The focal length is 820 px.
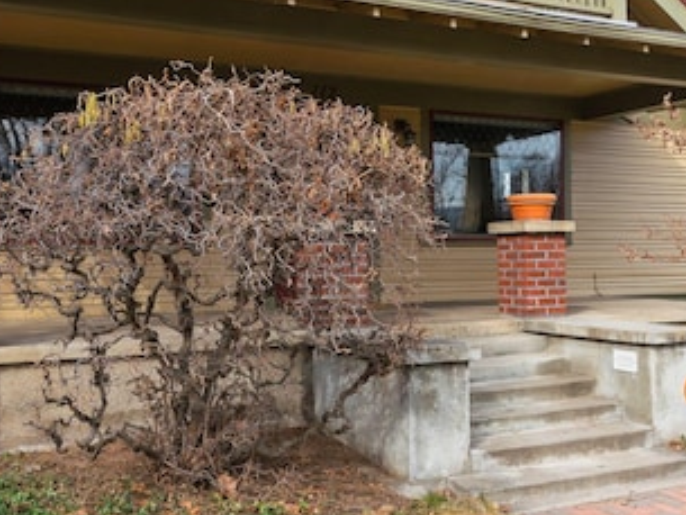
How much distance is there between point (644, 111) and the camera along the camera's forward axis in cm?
1033

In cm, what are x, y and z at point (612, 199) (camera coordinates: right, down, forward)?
(353, -77, 1055)

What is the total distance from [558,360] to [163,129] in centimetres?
384

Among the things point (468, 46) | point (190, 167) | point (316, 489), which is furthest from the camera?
point (468, 46)

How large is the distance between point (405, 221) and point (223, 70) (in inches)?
174

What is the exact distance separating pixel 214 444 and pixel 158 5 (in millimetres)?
3244

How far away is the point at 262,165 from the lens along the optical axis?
13.3ft

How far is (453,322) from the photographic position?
6.62m

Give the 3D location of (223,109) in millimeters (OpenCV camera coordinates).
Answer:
(-598, -749, 4095)

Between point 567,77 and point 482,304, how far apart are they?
101 inches

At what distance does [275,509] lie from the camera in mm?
4390

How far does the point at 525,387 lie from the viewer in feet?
19.5

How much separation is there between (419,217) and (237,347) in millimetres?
1333

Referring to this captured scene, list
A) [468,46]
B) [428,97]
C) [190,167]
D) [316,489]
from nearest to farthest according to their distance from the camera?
[190,167] → [316,489] → [468,46] → [428,97]

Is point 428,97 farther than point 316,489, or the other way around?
point 428,97

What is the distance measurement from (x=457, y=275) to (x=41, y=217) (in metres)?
6.19

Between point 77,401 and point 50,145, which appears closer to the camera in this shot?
point 50,145

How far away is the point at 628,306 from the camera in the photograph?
836cm

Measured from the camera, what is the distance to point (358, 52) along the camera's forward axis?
695 cm

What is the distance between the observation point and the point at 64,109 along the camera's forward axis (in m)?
7.83

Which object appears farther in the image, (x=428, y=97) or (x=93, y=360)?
(x=428, y=97)

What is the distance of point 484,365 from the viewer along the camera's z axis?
20.4ft

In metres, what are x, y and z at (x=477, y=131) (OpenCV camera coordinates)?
(1.63, -1.52, 9.75)
